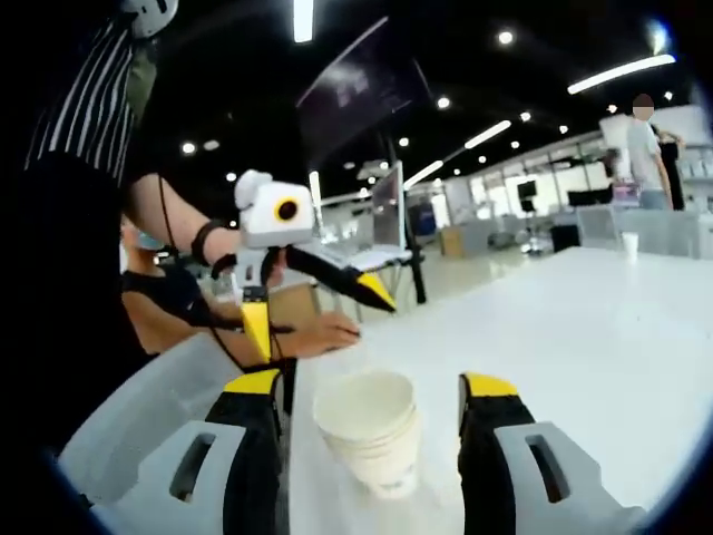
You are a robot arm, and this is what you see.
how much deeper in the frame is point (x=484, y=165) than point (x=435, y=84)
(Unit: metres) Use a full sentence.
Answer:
The range offset of point (x=484, y=165) beyond point (x=435, y=84) is 2.477 m.
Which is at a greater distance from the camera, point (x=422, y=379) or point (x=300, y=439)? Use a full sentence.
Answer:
Seen from the camera, of point (x=422, y=379) and point (x=300, y=439) the further one is point (x=422, y=379).
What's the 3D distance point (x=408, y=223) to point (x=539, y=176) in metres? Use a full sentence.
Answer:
Measured point to point, point (x=408, y=223) and point (x=539, y=176) are 5.512 m apart.
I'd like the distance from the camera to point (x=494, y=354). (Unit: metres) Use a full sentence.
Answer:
The image puts point (x=494, y=354) at a depth of 0.324 m.
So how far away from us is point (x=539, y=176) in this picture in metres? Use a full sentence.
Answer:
Point (x=539, y=176) is at a depth of 4.115 m.
